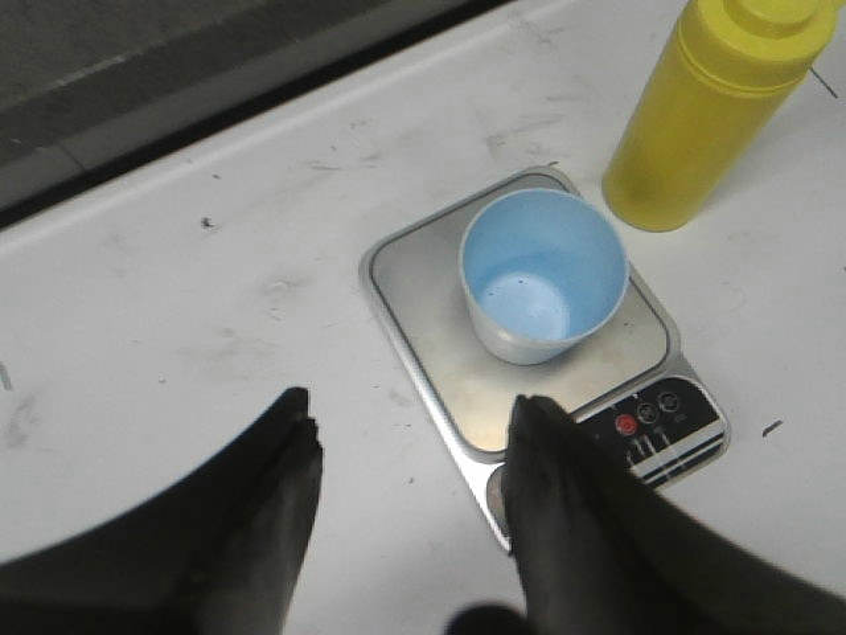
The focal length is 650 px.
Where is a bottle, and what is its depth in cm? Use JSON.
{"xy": [735, 56], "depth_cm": 28.5}
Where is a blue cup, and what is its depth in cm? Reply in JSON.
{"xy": [545, 265], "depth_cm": 35.4}
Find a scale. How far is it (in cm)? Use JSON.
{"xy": [629, 386], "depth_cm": 36.6}
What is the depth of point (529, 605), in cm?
11.1
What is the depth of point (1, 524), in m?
0.370
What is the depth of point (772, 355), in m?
0.400
